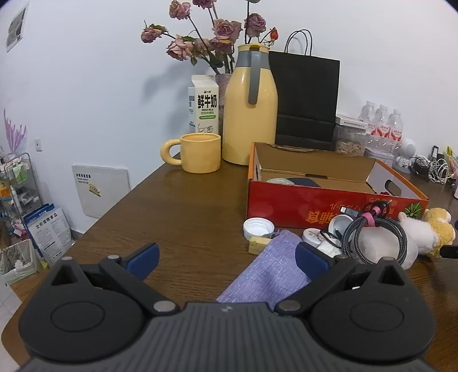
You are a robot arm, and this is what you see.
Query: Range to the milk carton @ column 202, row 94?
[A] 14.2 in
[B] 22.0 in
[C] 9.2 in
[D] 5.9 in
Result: B
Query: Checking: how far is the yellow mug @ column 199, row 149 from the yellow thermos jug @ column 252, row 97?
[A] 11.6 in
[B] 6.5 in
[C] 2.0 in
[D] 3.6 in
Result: B
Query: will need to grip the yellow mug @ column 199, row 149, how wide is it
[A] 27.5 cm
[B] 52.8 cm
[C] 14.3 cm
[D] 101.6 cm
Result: C
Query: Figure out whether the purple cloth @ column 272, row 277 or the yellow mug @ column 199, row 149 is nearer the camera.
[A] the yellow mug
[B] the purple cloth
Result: B
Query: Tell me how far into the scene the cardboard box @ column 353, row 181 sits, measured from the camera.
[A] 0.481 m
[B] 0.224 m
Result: A
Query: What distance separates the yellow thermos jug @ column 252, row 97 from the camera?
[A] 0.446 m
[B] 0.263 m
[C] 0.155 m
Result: A
